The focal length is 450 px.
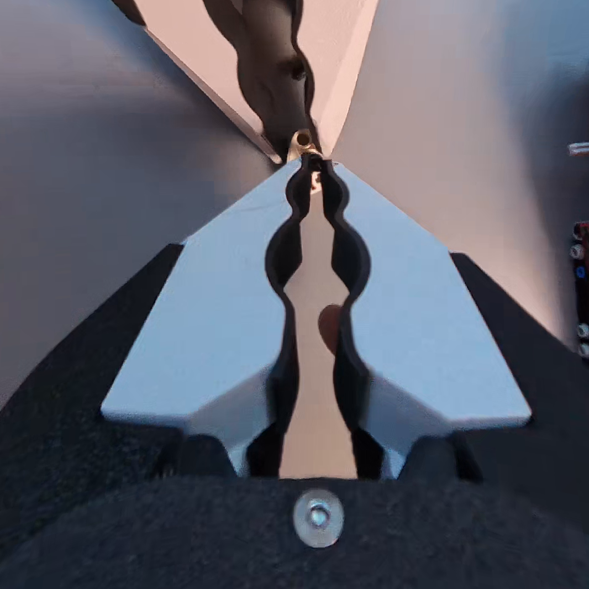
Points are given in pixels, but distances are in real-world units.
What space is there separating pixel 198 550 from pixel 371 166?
140 mm

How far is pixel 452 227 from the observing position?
0.171m

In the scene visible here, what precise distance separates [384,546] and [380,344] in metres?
0.030

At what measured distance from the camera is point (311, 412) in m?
0.188

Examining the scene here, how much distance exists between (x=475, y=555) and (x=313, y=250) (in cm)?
12.9

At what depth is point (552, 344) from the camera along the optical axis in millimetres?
75

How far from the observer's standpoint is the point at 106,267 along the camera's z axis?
0.172 m

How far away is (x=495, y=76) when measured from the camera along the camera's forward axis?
6.16 inches

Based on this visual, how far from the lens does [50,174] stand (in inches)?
6.42

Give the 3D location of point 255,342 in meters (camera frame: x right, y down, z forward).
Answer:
(-0.006, 0.007, 0.078)

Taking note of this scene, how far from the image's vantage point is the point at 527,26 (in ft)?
0.498

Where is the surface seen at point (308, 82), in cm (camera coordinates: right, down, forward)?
(0.5, -6.7, 12.9)

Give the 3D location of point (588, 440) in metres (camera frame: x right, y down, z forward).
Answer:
(0.041, 0.019, 0.064)

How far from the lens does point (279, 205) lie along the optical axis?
10.7 centimetres

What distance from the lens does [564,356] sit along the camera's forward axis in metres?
0.074
